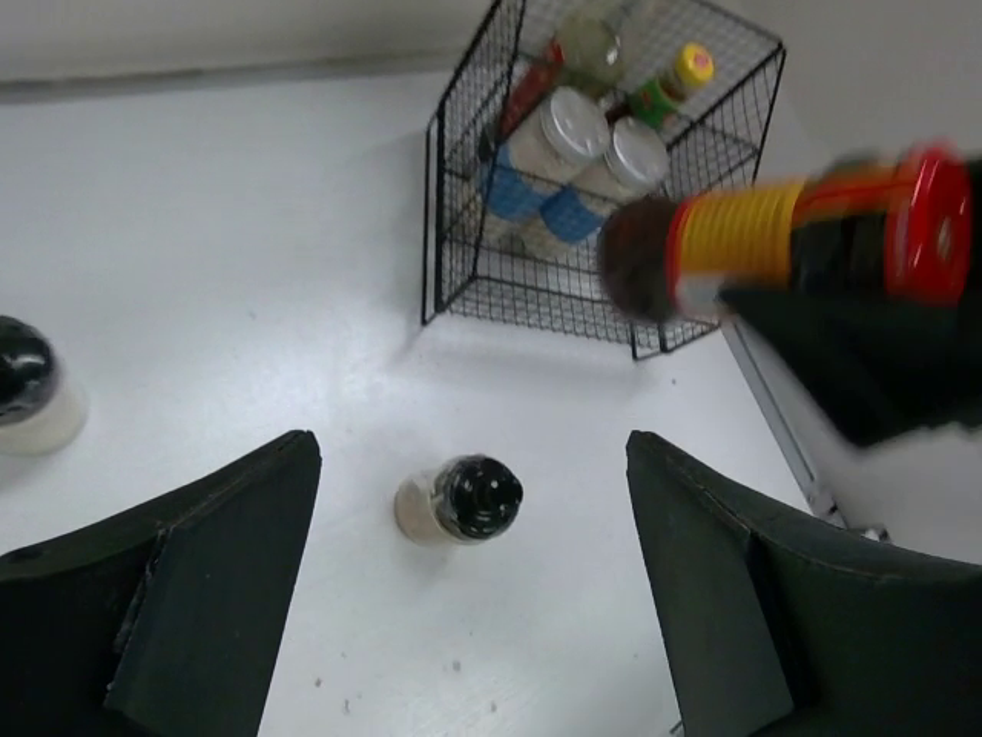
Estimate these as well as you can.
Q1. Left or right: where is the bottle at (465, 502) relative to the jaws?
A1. Left

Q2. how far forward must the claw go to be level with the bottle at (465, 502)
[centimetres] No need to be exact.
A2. 11 centimetres

